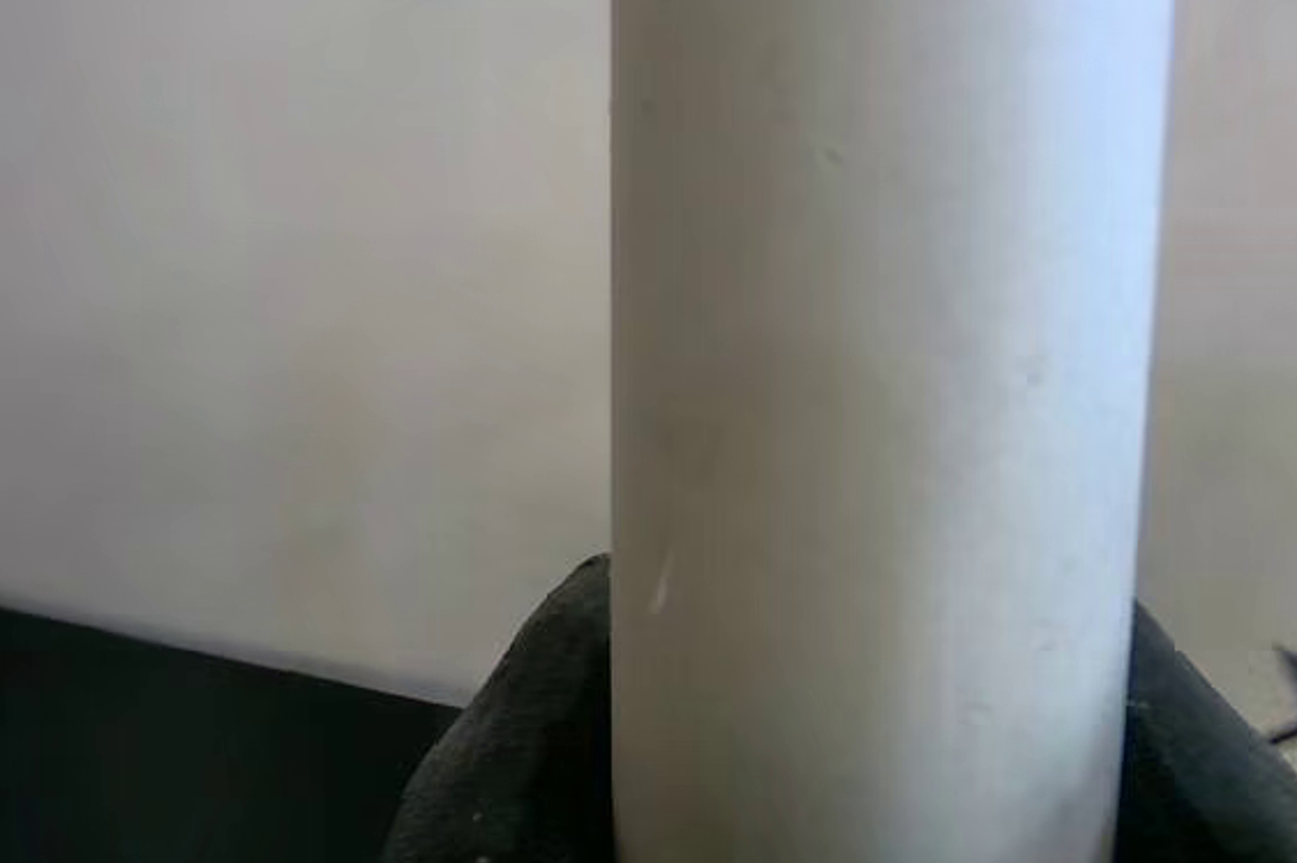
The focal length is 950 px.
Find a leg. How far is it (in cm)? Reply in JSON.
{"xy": [882, 467], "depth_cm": 5.5}
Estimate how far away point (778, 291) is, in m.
0.056
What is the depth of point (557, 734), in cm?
6.4
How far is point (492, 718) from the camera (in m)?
0.067
